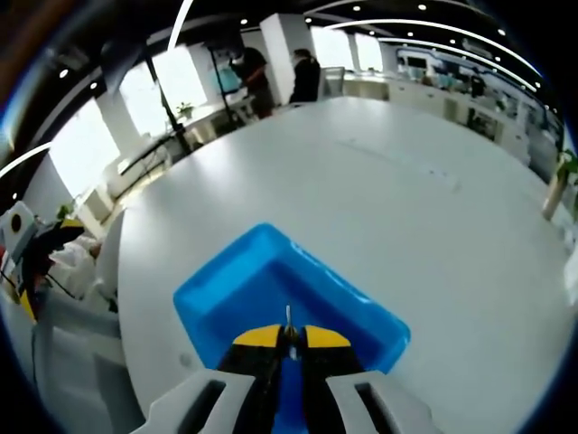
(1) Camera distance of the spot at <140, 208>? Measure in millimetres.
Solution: Somewhere near 433 millimetres.
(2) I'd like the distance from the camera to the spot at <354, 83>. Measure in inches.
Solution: I'd estimate 88.4 inches.
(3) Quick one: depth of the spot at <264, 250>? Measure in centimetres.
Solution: Somewhere near 20.4 centimetres.
